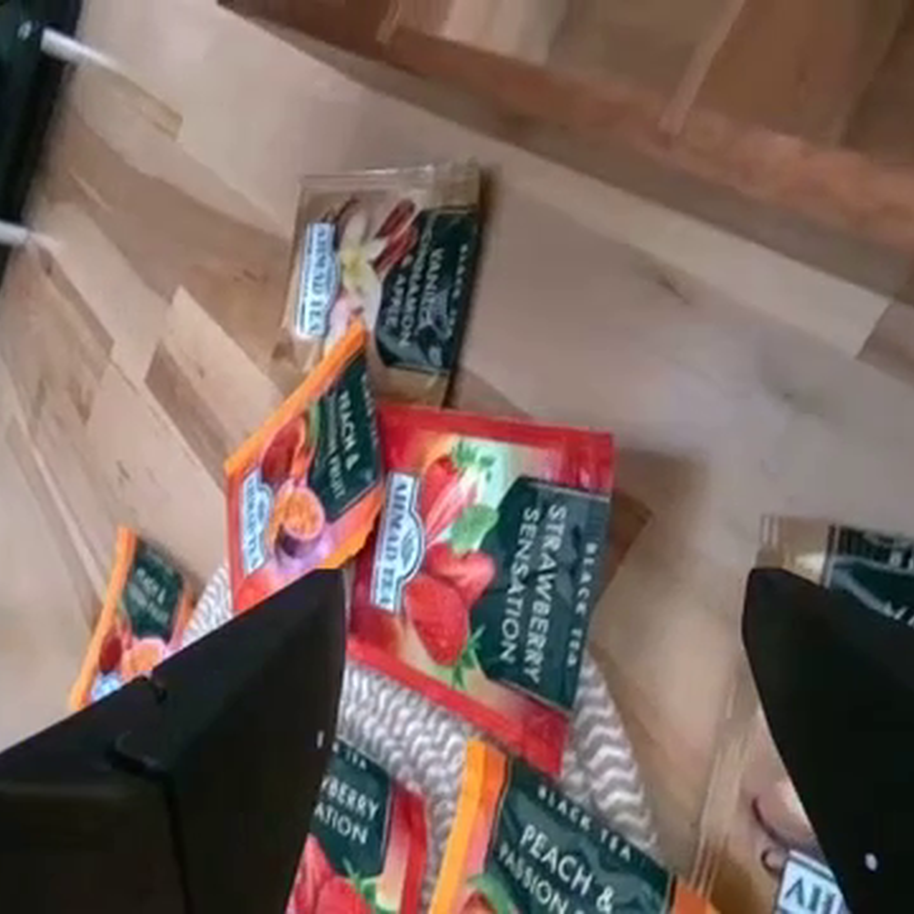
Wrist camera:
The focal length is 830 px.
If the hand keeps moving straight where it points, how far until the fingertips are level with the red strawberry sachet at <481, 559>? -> approx. 59 mm
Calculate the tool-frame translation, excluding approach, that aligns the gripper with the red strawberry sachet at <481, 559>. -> 11 mm left, 25 mm down
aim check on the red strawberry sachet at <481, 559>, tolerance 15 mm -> no
